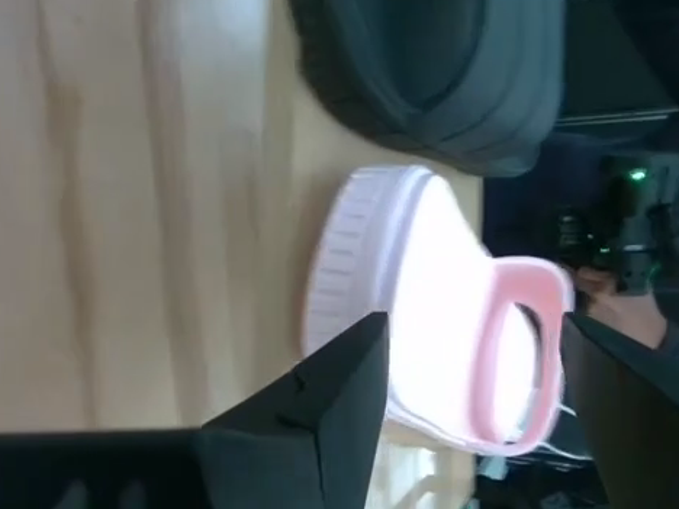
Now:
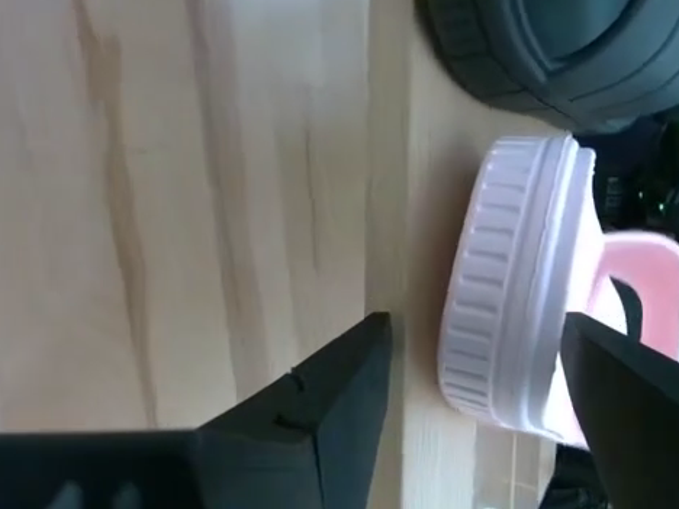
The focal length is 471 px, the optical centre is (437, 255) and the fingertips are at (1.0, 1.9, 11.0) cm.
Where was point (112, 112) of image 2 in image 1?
[69, 152]
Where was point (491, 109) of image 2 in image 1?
[380, 149]
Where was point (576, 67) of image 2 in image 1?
[430, 111]
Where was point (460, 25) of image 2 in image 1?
[326, 75]
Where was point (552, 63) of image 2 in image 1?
[411, 107]
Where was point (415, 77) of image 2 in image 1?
[299, 121]
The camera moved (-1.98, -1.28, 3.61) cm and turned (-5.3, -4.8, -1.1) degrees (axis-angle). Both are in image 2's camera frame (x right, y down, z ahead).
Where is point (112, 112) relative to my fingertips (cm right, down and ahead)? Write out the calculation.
Same point in image 1: (69, 152)
Lens distortion: small, but the parallax is too slight for a reliable depth
Estimated depth: about 19.0 cm
Right of the camera: about -13.3 cm
Down from the camera: about -5.8 cm
From the fingertips = (right, down, depth) - fingertips = (-13.3, -5.8, 19.0) - (1.0, 1.9, 11.0) = (-14.3, -7.7, 8.0) cm
Between the fingers? no
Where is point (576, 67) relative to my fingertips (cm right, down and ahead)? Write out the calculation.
Same point in image 1: (430, 111)
Lens distortion: small
With the camera's turn undone = (430, 111) rotated by (5.3, 4.8, 1.1) degrees = (473, 62)
Shift in x = 473 - 576 = -103 px
Pixels from centre = 473 - 437 = 36 px
Depth = (focal length * move right - pixels from centre * move ahead) / shift = (471 * (-1.98) - 36 * 3.61) / (-103) = (-932.58 - 129.96) / (-103) = -1062.54 / (-103) = 10.3 cm
Right of the camera = (x - centre x) * depth / focal length = (576 - 437) * 10.3 / 471 = 3.0 cm
Down from the camera = (y - centre y) * depth / focal length = (67 - 255) * 10.3 / 471 = -4.1 cm
From the fingertips = (right, down, depth) - fingertips = (3.0, -4.1, 10.3) - (1.0, 1.9, 11.0) = (2.0, -6.0, -0.7) cm
Between the fingers? no
